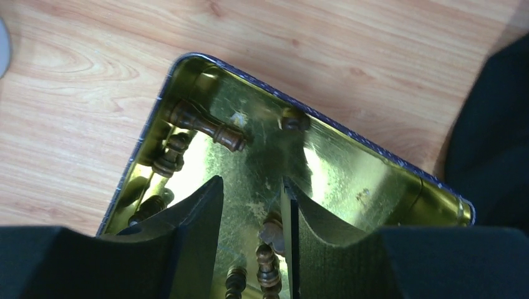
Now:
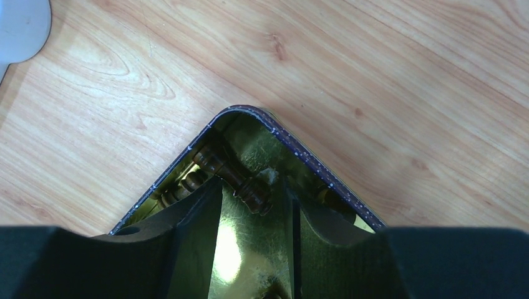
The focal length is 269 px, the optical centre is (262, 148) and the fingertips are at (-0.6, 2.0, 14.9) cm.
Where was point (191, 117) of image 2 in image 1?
[158, 88]
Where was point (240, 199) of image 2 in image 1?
[219, 144]
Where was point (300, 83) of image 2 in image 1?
[240, 31]
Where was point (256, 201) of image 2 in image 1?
[230, 144]
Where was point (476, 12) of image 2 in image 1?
out of view
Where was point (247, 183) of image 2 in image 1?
[219, 129]
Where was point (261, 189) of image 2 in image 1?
[234, 131]
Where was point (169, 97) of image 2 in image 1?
[135, 76]
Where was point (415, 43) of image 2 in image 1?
out of view
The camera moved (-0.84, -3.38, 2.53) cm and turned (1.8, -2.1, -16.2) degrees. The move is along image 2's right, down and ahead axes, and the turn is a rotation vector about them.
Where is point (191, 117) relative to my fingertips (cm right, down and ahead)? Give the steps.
Same point in image 1: (158, 88)
Lens distortion: small
Without the rotation = (158, 88) rotated by (-1.8, 2.1, 16.2) degrees = (189, 73)
Parallax in y = 73 - 117 = -44 px
Pixels from centre = 73 - 148 = -75 px
Depth = (focal length × move down - pixels from centre × move ahead) / parallax = (269 × (-3.38) - (-75) × 2.53) / (-44) = (-909.22 - (-189.75)) / (-44) = -719.47 / (-44) = 16.4 cm
Right of the camera = (x - centre x) × depth / focal length = (191 - 262) × 16.4 / 269 = -4.3 cm
Down from the camera = (y - centre y) × depth / focal length = (117 - 148) × 16.4 / 269 = -1.9 cm
Offset = (right, down, depth) - fingertips = (-4.3, -1.9, 16.4) - (-0.6, 2.0, 14.9) = (-3.7, -3.9, 1.5) cm
Is that point where the fingertips would close? no
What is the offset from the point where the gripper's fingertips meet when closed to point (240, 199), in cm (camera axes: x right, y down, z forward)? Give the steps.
Same point in image 1: (219, 144)
Lens distortion: small
Without the rotation = (219, 144) rotated by (-1.8, 2.1, 16.2) degrees = (231, 142)
Parallax in y = 142 - 199 = -57 px
Pixels from centre = 142 - 148 = -6 px
Depth = (focal length × move down - pixels from centre × move ahead) / parallax = (269 × (-3.38) - (-6) × 2.53) / (-57) = (-909.22 - (-15.18)) / (-57) = -894.04 / (-57) = 15.7 cm
Right of the camera = (x - centre x) × depth / focal length = (240 - 262) × 15.7 / 269 = -1.3 cm
Down from the camera = (y - centre y) × depth / focal length = (199 - 148) × 15.7 / 269 = 3.0 cm
Offset = (right, down, depth) - fingertips = (-1.3, 3.0, 15.7) - (-0.6, 2.0, 14.9) = (-0.7, 1.0, 0.8) cm
Is that point where the fingertips would close? maybe
